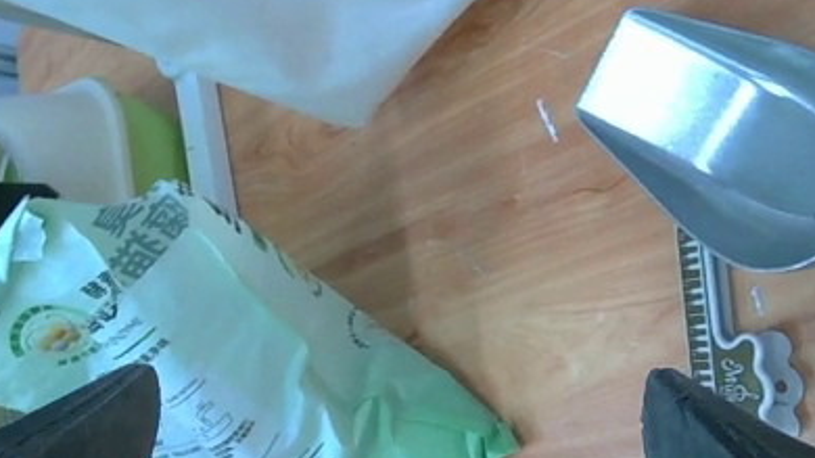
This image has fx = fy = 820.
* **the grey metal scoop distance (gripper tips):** 10in.
